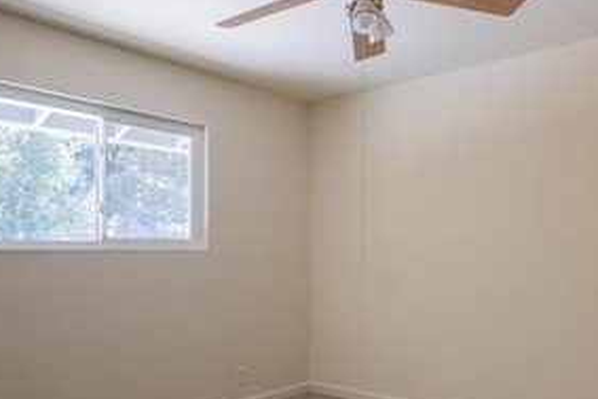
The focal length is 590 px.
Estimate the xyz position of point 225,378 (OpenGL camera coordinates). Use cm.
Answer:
(-51, -126, -401)

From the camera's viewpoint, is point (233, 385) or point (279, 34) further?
point (233, 385)

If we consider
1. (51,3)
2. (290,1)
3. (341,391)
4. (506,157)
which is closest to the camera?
(290,1)

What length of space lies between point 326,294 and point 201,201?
1.31 meters

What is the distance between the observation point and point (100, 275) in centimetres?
339

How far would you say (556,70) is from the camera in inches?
142

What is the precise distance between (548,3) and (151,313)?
9.18ft

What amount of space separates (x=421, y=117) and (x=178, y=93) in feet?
5.50

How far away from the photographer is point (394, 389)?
4184 millimetres

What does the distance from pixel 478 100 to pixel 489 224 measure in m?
0.82

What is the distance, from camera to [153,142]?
152 inches

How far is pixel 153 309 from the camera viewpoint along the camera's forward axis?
11.9 ft

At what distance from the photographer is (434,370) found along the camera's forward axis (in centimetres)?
398

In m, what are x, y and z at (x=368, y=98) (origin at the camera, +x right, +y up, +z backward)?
(0.53, 0.75, -4.55)

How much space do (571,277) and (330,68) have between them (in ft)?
6.61

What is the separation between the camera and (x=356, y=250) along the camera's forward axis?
14.8 ft

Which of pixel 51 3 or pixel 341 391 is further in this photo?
pixel 341 391

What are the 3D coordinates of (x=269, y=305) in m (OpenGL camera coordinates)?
(-0.22, -0.82, -4.41)

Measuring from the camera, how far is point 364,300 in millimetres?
4418

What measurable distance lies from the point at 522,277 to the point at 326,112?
6.67ft

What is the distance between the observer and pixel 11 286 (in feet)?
9.85

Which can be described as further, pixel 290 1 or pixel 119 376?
pixel 119 376

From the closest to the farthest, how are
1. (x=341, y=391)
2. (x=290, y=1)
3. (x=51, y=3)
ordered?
(x=290, y=1)
(x=51, y=3)
(x=341, y=391)
